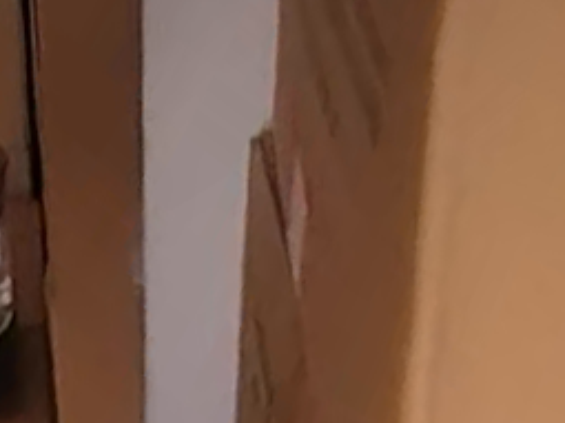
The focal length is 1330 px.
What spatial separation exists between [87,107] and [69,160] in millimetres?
55

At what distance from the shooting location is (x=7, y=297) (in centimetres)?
120.9

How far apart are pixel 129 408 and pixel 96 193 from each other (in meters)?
0.183

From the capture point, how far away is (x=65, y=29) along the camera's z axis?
3.322ft

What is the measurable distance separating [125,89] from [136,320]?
0.667ft

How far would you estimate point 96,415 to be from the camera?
1120mm

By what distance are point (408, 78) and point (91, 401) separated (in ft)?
2.916

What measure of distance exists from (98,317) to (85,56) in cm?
22.4

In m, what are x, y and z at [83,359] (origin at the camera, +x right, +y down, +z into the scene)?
(-0.163, 0.122, 1.106)

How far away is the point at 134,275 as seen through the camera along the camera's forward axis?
3.499 feet

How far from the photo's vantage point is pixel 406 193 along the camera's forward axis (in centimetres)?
27.1

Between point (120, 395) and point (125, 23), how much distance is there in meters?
0.326

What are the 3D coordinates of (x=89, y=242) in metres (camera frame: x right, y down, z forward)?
(-0.155, 0.025, 1.078)

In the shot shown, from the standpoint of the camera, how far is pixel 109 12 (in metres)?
0.952

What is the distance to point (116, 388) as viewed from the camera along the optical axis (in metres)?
1.099

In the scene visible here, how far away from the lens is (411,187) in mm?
267

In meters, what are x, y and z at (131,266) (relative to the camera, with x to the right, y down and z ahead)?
(-0.119, 0.044, 1.065)

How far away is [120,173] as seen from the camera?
1017 millimetres
